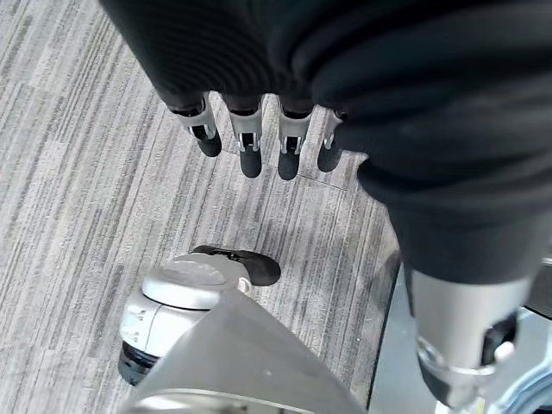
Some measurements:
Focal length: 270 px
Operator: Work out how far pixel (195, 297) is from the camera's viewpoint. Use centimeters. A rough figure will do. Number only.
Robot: 22
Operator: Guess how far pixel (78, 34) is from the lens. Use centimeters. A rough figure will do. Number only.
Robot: 52
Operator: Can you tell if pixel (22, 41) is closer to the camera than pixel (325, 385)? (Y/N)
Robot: N
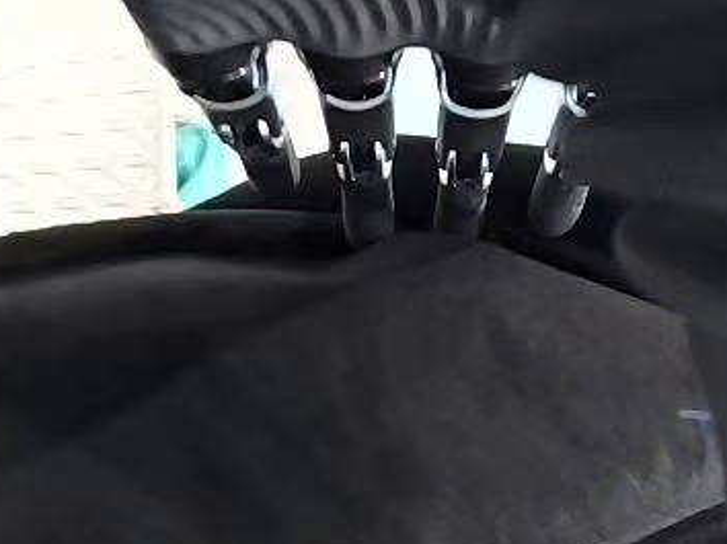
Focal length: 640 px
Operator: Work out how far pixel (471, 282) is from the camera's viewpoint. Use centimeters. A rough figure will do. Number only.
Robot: 16
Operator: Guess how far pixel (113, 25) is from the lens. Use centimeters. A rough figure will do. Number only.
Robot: 26
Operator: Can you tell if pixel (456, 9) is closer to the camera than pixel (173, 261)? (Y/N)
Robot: Y
